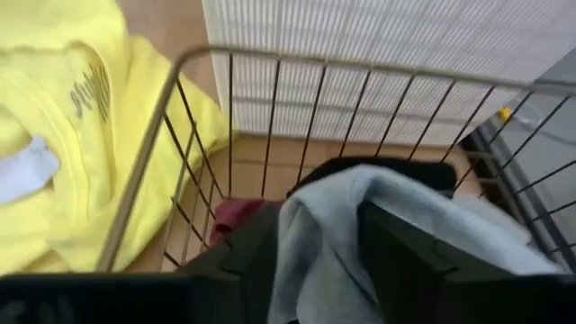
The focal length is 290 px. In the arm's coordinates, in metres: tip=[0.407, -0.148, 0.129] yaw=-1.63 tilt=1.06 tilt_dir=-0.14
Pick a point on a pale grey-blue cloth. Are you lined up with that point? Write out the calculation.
Pale grey-blue cloth: at (333, 235)
Going straight down, the gripper lands at: (316, 213)
Offset right in the picture: about 0.006 m
Offset up in the picture: about -0.009 m
Picture right, in the arm's axes = (cos(yaw), sin(yaw)) = (cos(-1.63), sin(-1.63)) = (-0.059, -0.998)
Picture up, in the arm's axes = (-sin(yaw), cos(yaw)) = (0.998, -0.059)
Move = offset right * picture right + offset up * picture up = 0.006 * (-0.059, -0.998) + (-0.009) * (0.998, -0.059) = (-0.009, -0.005) m
Goal = tip + move = (0.407, -0.148) + (-0.009, -0.005) = (0.398, -0.153) m
Length of the move = sqrt((-0.009)^2 + (-0.005)^2) = 0.010 m
Lined up (within 0.02 m)? 0.010 < 0.02, so yes
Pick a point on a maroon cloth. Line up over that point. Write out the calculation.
Maroon cloth: at (236, 216)
Going straight down, the gripper lands at: (316, 213)
Offset right in the picture: about -0.035 m
Offset up in the picture: about 0.049 m
Picture right, in the arm's axes = (cos(yaw), sin(yaw)) = (cos(-1.63), sin(-1.63)) = (-0.059, -0.998)
Picture up, in the arm's axes = (-sin(yaw), cos(yaw)) = (0.998, -0.059)
Move = offset right * picture right + offset up * picture up = -0.035 * (-0.059, -0.998) + 0.049 * (0.998, -0.059) = (0.051, 0.032) m
Goal = tip + move = (0.407, -0.148) + (0.051, 0.032) = (0.458, -0.116) m
Length of the move = sqrt(0.051^2 + 0.032^2) = 0.060 m
Lined up already (within 0.02 m)? 0.060 >= 0.02, so no
